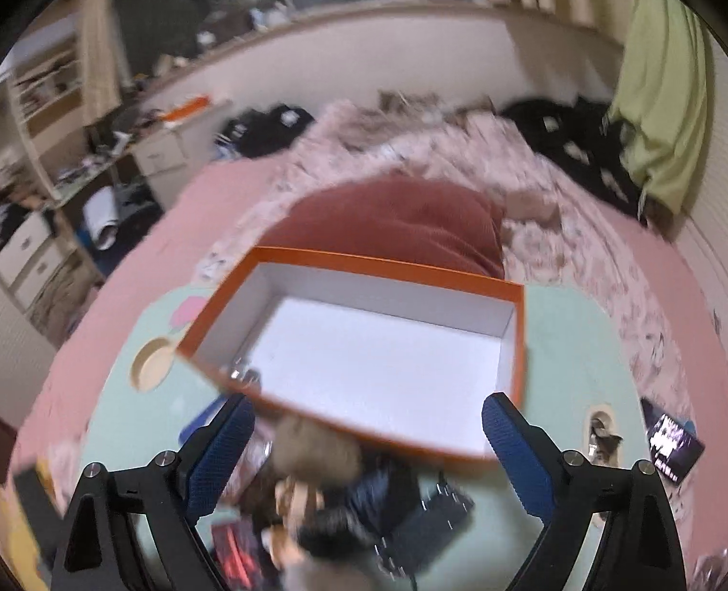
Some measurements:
[request] In this picture, how far from the camera is the spot at (366, 560)? Use cm. Roughly is fine. Tell me briefly.
[reply] About 12 cm.
[request] Determine the distance from the spot at (366, 560) to the spot at (322, 517). Use cm. Roughly is fine. Tell me briefly.
[reply] 4 cm
[request] What's the distance to the spot at (551, 423) from the camera position? Use cm. Roughly is fine. Tell me briefly.
[reply] The spot at (551, 423) sits about 18 cm away.
[request] Less than 34 cm between the lens and the spot at (300, 405)?
[reply] yep
[request] distance the spot at (298, 341) and the spot at (601, 349)
Use cm. Roughly is fine. Tell me briefly.
[reply] roughly 29 cm
[request] I'd like the distance from the camera to the spot at (322, 517). Use cm. Roughly is fine. Tell me briefly.
[reply] It's roughly 13 cm from the lens.
[request] Give the 3D distance separating the spot at (300, 405) and the spot at (540, 467). Use cm. Roughly is fine. Tell me briefly.
[reply] Estimated: 20 cm.
[request] Please tell me the depth of the spot at (540, 467) as seen from the camera. Use cm. Roughly is fine. Tell me briefly.
[reply] The camera is 6 cm from the spot at (540, 467).
